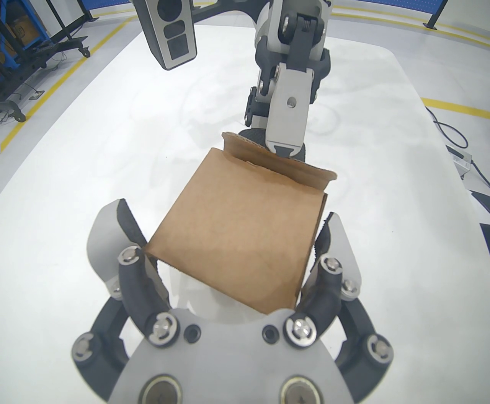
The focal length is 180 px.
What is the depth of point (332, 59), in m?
0.344
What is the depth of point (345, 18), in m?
1.918
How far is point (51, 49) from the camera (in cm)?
153.8
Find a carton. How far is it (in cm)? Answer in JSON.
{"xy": [237, 229], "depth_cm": 10.0}
